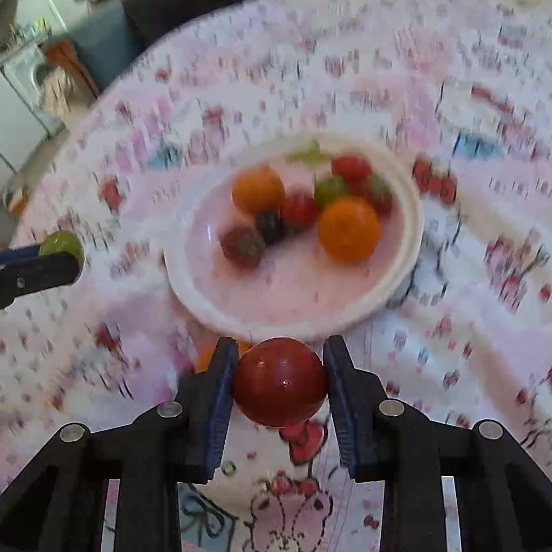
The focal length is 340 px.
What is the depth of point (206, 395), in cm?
8.3
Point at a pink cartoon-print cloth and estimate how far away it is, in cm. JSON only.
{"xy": [488, 112], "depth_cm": 26.5}
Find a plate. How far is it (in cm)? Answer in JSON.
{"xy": [304, 296], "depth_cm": 23.5}
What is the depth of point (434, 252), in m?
0.220
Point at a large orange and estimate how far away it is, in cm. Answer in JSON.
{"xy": [349, 227], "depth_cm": 21.7}
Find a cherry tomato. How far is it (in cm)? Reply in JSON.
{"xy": [298, 210], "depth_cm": 25.2}
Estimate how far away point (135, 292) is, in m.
0.255
